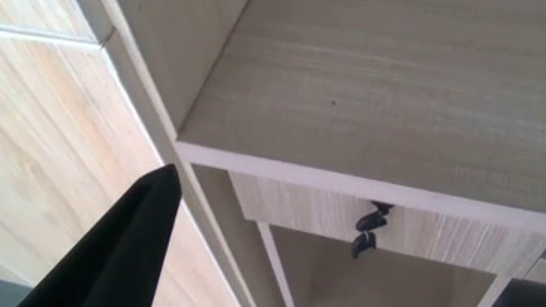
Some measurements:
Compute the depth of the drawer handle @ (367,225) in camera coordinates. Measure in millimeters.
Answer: roughly 400 mm
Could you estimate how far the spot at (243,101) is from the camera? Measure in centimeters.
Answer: roughly 42.6 cm
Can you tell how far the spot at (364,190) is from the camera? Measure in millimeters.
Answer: roughly 375 mm
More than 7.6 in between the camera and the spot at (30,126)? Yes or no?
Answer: yes
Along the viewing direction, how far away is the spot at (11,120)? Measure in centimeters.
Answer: roughly 42.8 cm
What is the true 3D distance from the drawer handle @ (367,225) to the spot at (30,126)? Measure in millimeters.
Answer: roughly 293 mm
